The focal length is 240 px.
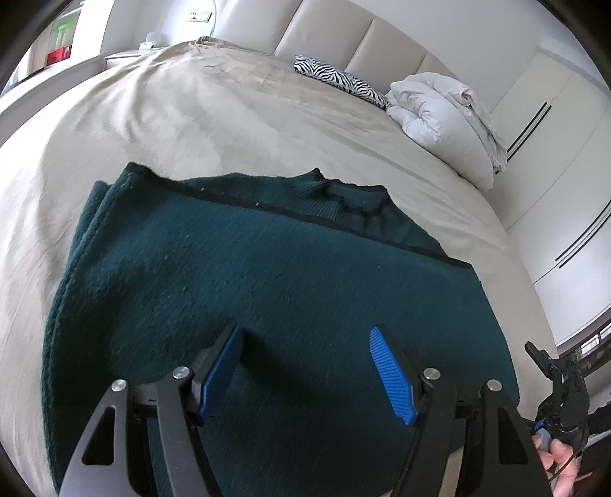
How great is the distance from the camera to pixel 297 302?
14.9cm

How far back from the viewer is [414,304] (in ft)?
0.637

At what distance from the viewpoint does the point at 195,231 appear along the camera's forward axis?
145 mm

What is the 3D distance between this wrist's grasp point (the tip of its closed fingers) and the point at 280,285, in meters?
0.033

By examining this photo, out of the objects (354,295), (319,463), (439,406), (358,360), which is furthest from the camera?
(354,295)

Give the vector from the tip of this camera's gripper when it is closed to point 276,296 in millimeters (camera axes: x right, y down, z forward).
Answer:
(-17, -15, 14)

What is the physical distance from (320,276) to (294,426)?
102 millimetres

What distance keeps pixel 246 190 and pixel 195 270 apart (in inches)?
3.54

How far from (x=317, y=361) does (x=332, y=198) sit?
0.161m

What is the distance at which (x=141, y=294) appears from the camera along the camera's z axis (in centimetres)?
10.8

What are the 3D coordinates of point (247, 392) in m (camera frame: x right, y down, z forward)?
(-0.030, 0.067, 0.107)

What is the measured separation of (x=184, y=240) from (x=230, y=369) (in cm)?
9.0

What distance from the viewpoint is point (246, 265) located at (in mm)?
148

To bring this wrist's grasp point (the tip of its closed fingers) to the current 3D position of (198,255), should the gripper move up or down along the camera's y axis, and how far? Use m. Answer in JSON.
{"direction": "up", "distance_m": 0.040}

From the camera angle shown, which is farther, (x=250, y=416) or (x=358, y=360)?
(x=358, y=360)

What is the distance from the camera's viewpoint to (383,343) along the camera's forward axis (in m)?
0.097

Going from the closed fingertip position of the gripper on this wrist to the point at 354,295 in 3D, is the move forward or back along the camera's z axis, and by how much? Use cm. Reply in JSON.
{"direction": "forward", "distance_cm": 4.1}

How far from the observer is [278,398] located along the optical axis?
112mm

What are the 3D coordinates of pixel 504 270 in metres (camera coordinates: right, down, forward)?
(0.559, 0.016, 0.481)

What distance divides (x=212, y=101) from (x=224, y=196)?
296 mm

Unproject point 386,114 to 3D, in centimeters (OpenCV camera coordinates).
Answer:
(43.5, -79.7, 101.1)

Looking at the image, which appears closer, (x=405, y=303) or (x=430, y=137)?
(x=405, y=303)

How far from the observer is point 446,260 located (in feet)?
0.876

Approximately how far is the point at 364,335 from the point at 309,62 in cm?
134.2

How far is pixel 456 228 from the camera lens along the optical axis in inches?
17.23

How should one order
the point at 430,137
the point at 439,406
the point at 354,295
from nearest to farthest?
the point at 439,406
the point at 354,295
the point at 430,137

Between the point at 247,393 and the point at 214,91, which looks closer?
the point at 247,393
